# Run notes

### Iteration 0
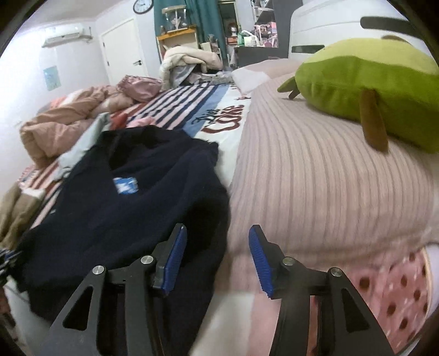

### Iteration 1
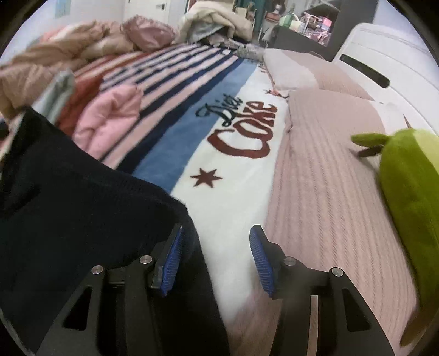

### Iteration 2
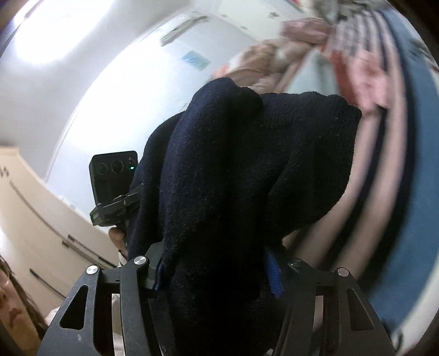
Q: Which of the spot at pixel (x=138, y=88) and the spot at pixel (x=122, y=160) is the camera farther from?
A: The spot at pixel (x=138, y=88).
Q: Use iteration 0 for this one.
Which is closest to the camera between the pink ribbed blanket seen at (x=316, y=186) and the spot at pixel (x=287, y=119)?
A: The pink ribbed blanket seen at (x=316, y=186).
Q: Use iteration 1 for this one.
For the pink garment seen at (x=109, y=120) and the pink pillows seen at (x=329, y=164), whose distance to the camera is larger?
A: The pink garment.
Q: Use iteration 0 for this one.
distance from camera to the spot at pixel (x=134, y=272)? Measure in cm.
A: 6.4 centimeters.
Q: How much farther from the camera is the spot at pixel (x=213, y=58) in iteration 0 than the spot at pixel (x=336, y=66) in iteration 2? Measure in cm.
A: 126.0 centimeters.
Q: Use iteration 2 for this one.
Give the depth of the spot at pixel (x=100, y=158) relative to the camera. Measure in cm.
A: 19.7 centimeters.
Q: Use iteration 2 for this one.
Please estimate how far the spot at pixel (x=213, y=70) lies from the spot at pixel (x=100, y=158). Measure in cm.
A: 285.0 centimeters.
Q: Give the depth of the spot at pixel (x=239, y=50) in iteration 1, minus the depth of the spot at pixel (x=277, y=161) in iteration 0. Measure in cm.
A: 51.3 centimeters.
